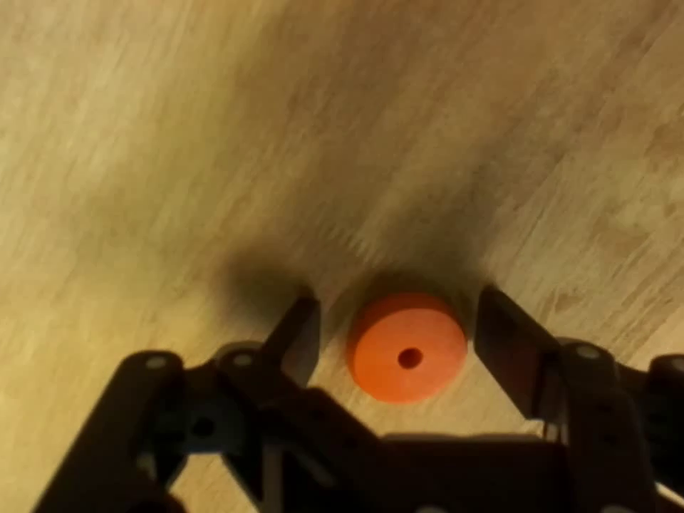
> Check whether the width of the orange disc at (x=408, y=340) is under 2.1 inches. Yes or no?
Yes.
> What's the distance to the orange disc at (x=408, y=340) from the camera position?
15.4 centimeters.
